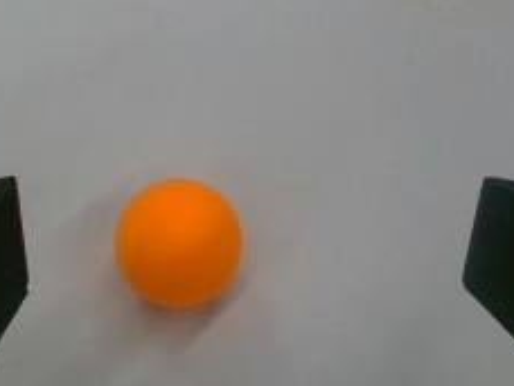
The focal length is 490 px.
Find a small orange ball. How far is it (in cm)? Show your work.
Position in the image: (176, 244)
Opposite edges: (179, 179), (179, 308)
Apparent size = 308 - 179 = 129 px
True size ≈ 3.9 cm
Distance = focal length · true size / apparent size = 490 · 3.9 / 129 = 14.8 cm
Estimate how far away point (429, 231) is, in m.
0.195
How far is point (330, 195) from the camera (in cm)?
19.8
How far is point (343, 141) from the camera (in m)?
0.213
